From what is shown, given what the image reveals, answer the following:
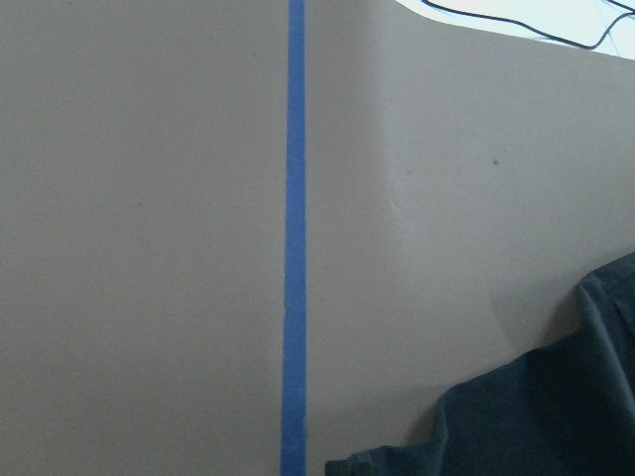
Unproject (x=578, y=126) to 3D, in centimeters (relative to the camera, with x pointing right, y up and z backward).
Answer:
(17.7, 7.8, -31.2)

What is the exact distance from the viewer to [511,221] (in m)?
0.26

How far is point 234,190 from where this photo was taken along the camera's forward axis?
23.0cm

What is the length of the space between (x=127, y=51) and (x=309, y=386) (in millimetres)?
204

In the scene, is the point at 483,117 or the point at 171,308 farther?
the point at 483,117

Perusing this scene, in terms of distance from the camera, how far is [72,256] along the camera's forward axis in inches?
7.80

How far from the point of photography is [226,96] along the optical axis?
0.838ft

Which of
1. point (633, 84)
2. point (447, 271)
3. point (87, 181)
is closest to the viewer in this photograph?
point (87, 181)

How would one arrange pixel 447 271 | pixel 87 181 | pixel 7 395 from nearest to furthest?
pixel 7 395 < pixel 87 181 < pixel 447 271

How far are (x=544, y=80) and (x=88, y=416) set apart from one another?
1.118 feet

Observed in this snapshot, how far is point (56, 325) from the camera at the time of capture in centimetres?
18.5

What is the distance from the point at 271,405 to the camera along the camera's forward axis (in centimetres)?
18.9

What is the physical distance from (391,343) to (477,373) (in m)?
0.04

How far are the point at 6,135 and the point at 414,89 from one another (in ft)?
0.74

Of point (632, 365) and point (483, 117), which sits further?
point (483, 117)

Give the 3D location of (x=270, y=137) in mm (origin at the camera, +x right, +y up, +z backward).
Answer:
(-26, 56, -250)

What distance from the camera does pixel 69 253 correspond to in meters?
0.20

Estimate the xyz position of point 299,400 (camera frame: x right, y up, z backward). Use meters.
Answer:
(-0.008, -0.066, -0.192)

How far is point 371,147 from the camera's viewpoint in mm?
263

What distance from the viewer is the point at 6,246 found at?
194 mm

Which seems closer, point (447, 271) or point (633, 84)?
point (447, 271)

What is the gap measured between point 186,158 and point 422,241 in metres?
0.13

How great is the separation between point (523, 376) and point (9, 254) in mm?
234
